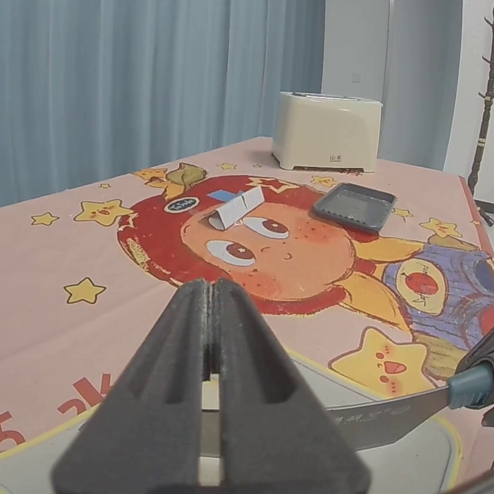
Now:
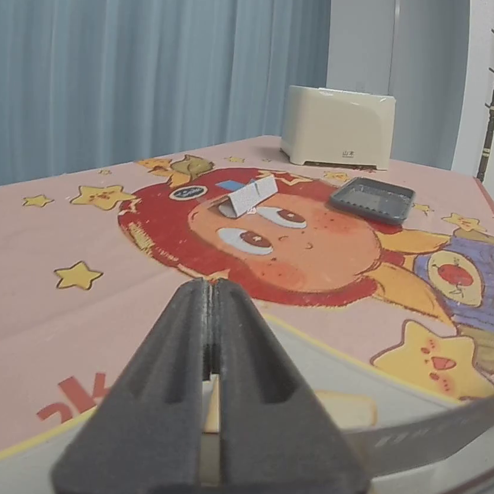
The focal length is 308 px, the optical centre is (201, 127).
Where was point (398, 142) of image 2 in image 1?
[391, 139]
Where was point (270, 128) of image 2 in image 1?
[265, 126]
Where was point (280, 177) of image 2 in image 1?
[268, 185]
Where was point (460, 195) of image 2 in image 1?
[442, 198]
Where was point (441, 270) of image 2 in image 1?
[409, 278]
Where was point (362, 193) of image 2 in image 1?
[347, 198]
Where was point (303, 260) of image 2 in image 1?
[281, 270]
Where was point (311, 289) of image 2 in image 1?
[285, 298]
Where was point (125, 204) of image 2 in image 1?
[124, 219]
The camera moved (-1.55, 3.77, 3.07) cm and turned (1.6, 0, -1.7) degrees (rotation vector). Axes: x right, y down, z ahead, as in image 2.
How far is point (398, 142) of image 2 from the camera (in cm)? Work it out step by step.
Match in image 1: (391, 139)
Lens distortion: too large to triangulate
Depth ≈ 241.5 cm
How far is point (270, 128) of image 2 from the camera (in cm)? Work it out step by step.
Match in image 1: (265, 126)
Lens distortion: small
Corrected for the turn = (265, 126) rotated by (-1.6, 0, 1.7) degrees = (265, 137)
Parallax in y = 137 - 128 = 9 px, too small to triangulate
Depth ≈ 202.5 cm
